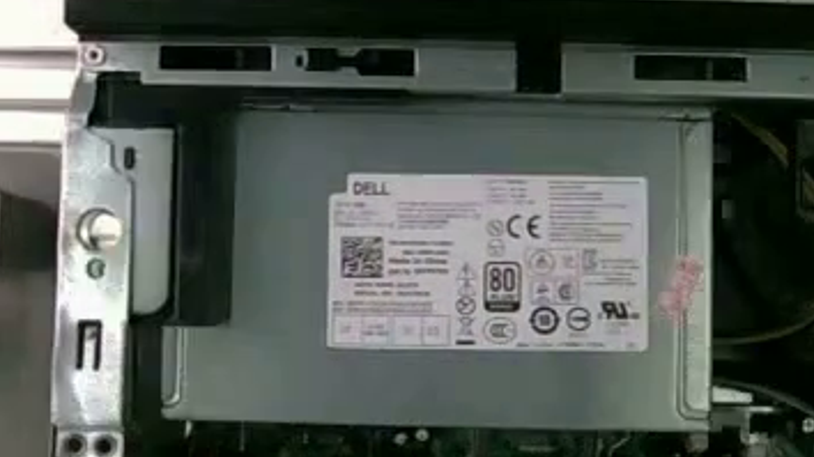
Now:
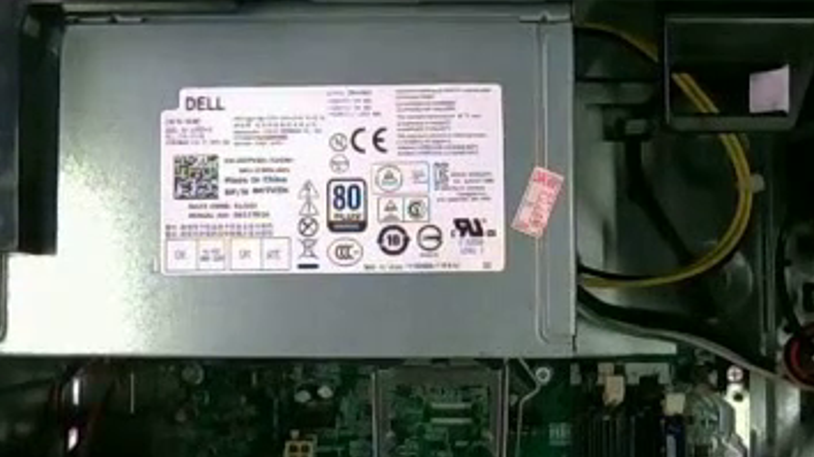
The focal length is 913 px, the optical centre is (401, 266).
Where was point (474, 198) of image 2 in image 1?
[620, 283]
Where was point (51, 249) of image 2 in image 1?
[226, 322]
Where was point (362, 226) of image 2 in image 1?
[515, 306]
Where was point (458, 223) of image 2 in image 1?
[605, 306]
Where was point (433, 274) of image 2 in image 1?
[581, 352]
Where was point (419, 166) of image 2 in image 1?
[570, 252]
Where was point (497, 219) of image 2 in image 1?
[641, 303]
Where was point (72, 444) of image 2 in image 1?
out of view
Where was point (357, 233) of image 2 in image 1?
[511, 312]
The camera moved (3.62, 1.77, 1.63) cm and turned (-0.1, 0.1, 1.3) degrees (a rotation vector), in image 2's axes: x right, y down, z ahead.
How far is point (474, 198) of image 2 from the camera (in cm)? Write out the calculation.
In image 1: (620, 283)
Lens distortion: small
Without the rotation = (620, 283) rotated by (0.1, -0.1, -1.3) degrees = (619, 276)
Shift in x = 619 - 474 = 145 px
Pixels from centre = 619 - 401 = 218 px
Depth = (focal length · move right - pixels from centre · move ahead) / shift = (913 · 3.62 - 218 · 1.63) / 145 = (3305.06 - 355.34) / 145 = 2949.72 / 145 = 20.3 cm
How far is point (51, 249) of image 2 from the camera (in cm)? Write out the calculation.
In image 1: (226, 322)
Lens distortion: small
Without the rotation = (226, 322) rotated by (0.1, -0.1, -1.3) degrees = (226, 324)
Shift in x = 226 - 51 = 175 px
Pixels from centre = 226 - 401 = -175 px
Depth = (focal length · move right - pixels from centre · move ahead) / shift = (913 · 3.62 - (-175) · 1.63) / 175 = (3305.06 - (-285.25)) / 175 = 3590.31 / 175 = 20.5 cm
